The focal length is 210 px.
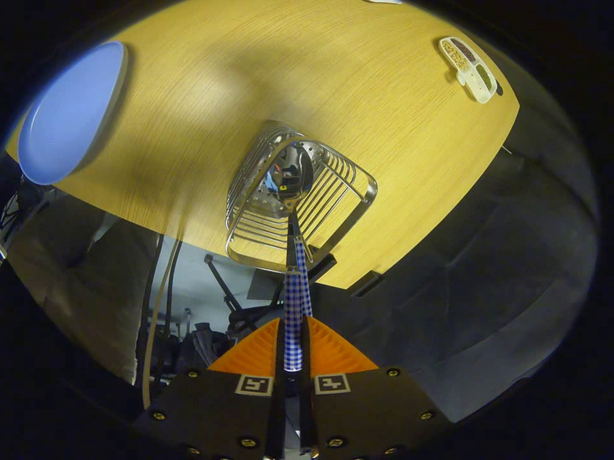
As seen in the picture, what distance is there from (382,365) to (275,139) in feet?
2.93

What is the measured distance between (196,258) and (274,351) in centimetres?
131.2

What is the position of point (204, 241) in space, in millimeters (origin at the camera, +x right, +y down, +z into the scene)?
(-133, 16, 250)

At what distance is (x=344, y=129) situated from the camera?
0.649 ft

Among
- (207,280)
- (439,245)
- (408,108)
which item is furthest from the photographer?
(207,280)

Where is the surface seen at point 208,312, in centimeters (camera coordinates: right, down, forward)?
(-85.2, 82.1, 154.0)

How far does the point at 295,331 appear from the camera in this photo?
121 mm

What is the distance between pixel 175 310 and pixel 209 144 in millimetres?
1876

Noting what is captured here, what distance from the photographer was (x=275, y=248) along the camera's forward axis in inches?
11.80

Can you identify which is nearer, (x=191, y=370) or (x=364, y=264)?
(x=191, y=370)

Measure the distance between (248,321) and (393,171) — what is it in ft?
1.97

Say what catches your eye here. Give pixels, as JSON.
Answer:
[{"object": "wire cutlery holder", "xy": [351, 198]}, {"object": "spoon", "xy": [295, 185]}, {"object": "blue plate", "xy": [70, 115]}]

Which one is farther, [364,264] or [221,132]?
[364,264]

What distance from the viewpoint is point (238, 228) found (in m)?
0.25

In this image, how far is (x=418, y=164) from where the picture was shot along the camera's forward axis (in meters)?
0.26

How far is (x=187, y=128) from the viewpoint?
0.15 meters

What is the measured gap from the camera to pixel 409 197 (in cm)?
29.6

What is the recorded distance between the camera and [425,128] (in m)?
0.21
